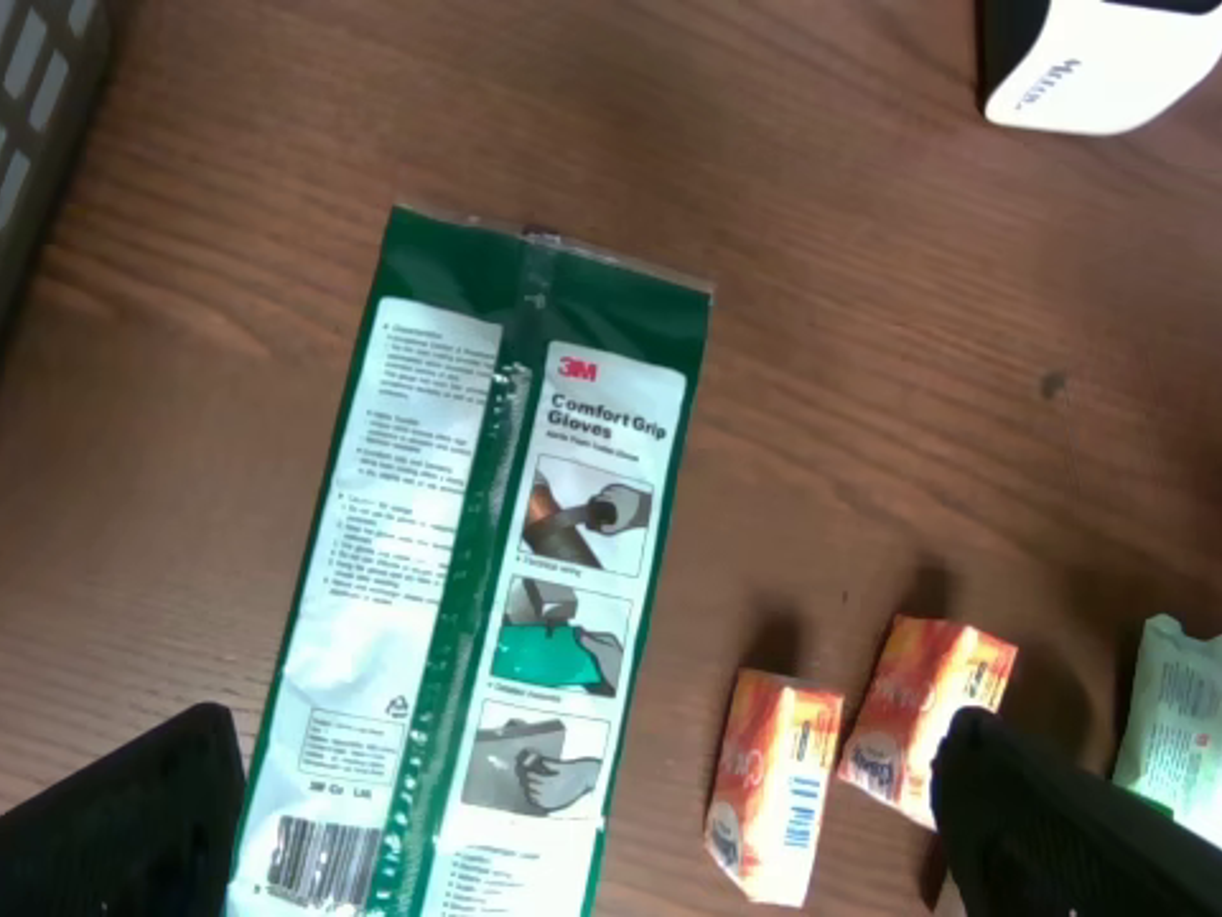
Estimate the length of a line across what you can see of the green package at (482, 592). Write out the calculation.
True span ≈ 13.4 cm
Edges: (306, 557), (646, 626)
Span in pixels = √((646 − 306)² + (626 − 557)²) = 347 px
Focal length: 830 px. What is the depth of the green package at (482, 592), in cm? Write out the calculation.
Depth = focal length × true span ÷ span in pixels = 830 × 13.4 ÷ 347 = 32.1 cm
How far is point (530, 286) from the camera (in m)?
0.341
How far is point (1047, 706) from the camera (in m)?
0.370
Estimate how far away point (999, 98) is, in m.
0.377
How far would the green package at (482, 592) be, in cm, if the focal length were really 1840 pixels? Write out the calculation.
Depth = focal length × true span ÷ span in pixels = 1840 × 13.4 ÷ 347 = 71.1 cm
